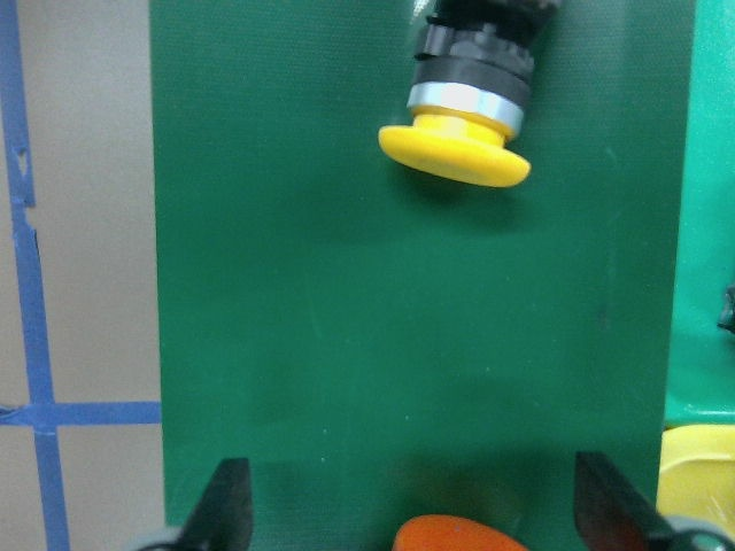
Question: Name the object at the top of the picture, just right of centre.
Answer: A yellow mushroom-style push button

Question: Determine the distance from pixel (395, 141) to the yellow button at (459, 144). Report lengths in meters. Digits only.
Answer: 0.017

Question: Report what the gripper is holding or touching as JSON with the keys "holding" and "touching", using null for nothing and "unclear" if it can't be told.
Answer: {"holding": "unclear", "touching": "unclear"}

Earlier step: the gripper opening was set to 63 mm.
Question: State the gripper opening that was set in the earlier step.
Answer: The gripper opening was set to 63 mm.

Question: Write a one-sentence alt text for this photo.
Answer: A yellow push button with a black and silver body lies on a dark green surface, with an orange object and dark gripper fingers at the bottom edge.

